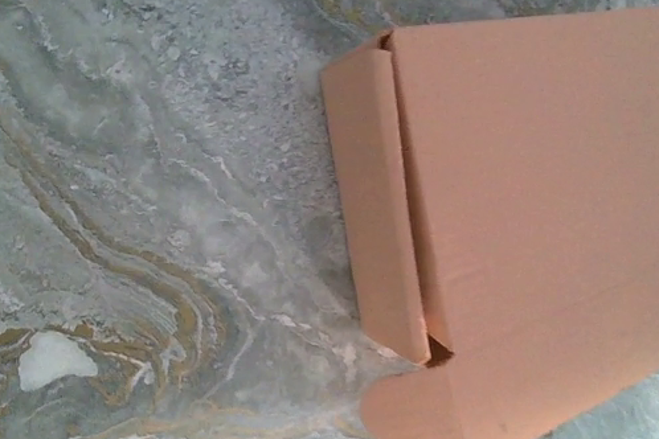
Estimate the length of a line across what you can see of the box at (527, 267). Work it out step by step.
True size ≈ 14.1 cm
Opposite edges: (501, 22), (545, 432)
Size in pixels = √((545 − 501)² + (432 − 22)²) = 412 px
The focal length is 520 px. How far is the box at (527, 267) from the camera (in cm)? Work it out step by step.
Depth = focal length × true size ÷ size in pixels = 520 × 14.1 ÷ 412 = 17.8 cm
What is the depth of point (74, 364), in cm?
16.2
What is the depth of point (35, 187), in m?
0.149
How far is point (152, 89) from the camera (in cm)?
15.9
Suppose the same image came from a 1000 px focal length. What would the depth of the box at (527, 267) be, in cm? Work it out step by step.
Depth = focal length × true size ÷ size in pixels = 1000 × 14.1 ÷ 412 = 34.2 cm
